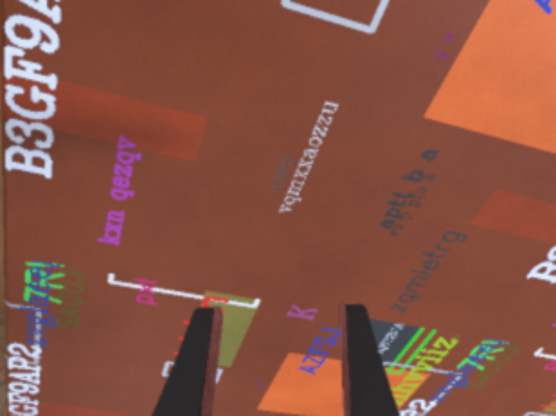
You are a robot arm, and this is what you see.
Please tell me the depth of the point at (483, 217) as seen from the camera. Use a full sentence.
In this image, the depth of the point at (483, 217) is roughly 21.8 centimeters.
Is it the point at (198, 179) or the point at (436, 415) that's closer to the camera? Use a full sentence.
Between the point at (198, 179) and the point at (436, 415), the one that comes first in depth is the point at (198, 179).
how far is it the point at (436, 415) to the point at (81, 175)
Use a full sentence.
The distance from the point at (436, 415) to the point at (81, 175) is 23.3 centimeters.
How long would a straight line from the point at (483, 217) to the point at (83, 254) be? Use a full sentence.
The 3D distance between the point at (483, 217) and the point at (83, 254) comes to 15.1 centimeters.
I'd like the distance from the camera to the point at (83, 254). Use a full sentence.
Relative to the camera, the point at (83, 254) sits at a depth of 23.4 centimeters.
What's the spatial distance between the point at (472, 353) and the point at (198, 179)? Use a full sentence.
The distance from the point at (472, 353) to the point at (198, 179) is 16.4 centimeters.
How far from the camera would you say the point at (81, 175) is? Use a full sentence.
Looking through the camera, the point at (81, 175) is about 20.6 centimeters away.
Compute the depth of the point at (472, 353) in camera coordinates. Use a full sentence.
The distance between the lens and the point at (472, 353) is 28.4 centimeters.
